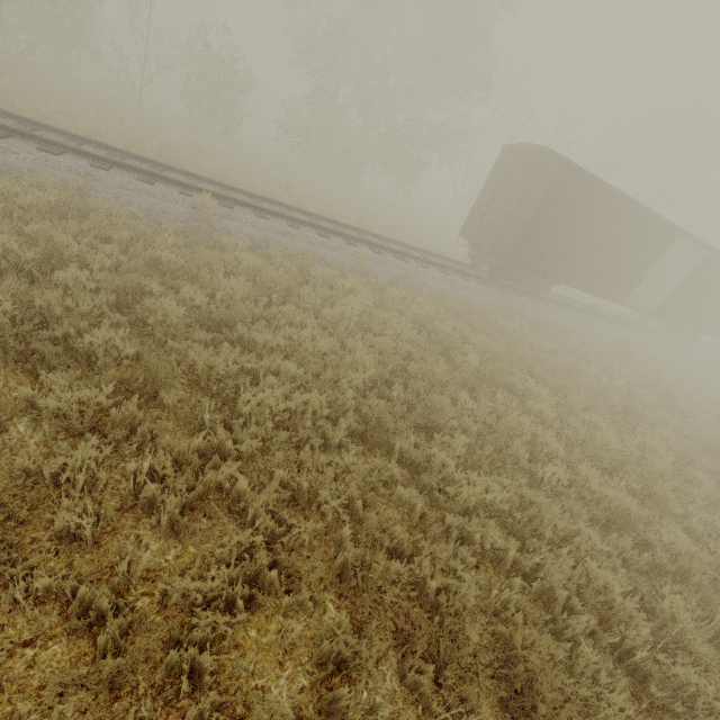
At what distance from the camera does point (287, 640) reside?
2857 millimetres

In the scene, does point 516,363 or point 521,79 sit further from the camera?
point 521,79

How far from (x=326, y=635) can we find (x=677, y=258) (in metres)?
27.9

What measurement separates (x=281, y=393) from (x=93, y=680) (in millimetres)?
2997

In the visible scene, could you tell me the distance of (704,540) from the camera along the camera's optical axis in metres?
6.12

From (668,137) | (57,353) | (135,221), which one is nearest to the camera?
(57,353)

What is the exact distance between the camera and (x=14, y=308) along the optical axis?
13.7ft

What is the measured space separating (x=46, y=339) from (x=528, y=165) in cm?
1477

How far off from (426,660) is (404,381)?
4.59 meters

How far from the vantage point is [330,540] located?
3.84 metres

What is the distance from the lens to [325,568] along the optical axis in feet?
11.8

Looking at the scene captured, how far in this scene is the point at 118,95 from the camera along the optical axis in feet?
72.5

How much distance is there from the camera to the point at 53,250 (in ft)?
18.6

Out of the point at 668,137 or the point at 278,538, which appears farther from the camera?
the point at 668,137

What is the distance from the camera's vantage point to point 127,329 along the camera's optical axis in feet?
16.6

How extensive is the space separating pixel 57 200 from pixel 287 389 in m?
6.41

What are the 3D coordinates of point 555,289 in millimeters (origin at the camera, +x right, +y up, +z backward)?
(13140, 4733, -24234)

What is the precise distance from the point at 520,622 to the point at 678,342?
2638 centimetres

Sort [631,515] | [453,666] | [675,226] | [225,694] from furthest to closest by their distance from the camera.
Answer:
1. [675,226]
2. [631,515]
3. [453,666]
4. [225,694]

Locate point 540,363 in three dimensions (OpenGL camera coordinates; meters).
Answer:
(5.15, -0.11, -10.27)

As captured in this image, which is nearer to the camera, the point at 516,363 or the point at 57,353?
the point at 57,353

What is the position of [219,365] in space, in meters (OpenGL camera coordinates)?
(-1.80, -0.06, -4.62)
